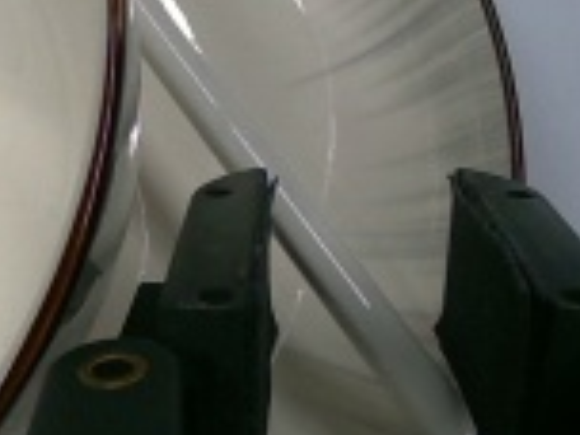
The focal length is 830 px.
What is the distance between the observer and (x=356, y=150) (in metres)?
0.137

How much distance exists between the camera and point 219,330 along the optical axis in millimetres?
73

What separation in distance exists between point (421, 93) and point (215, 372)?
7.2 centimetres

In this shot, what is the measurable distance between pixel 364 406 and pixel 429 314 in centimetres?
2.1

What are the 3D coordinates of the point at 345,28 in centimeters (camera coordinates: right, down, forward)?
(0.9, -3.2, 13.9)

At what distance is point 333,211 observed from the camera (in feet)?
0.454

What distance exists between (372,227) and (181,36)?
0.047 metres

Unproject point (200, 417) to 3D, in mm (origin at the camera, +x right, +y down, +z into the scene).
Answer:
(-8, 17, 72)

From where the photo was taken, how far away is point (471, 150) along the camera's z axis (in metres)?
0.123

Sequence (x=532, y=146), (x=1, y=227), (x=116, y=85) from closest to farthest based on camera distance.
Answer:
(x=116, y=85) < (x=1, y=227) < (x=532, y=146)

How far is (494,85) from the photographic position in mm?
121

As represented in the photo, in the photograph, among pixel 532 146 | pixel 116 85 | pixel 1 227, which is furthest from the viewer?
pixel 532 146

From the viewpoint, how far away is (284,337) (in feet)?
0.440

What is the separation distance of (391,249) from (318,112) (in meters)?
0.027

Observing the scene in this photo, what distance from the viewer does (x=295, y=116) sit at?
0.466 ft

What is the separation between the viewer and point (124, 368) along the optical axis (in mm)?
71

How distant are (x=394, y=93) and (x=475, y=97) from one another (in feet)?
0.049

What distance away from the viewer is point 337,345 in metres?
0.131

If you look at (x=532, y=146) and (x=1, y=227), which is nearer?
(x=1, y=227)

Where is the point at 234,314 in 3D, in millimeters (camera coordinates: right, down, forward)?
(-5, 9, 73)
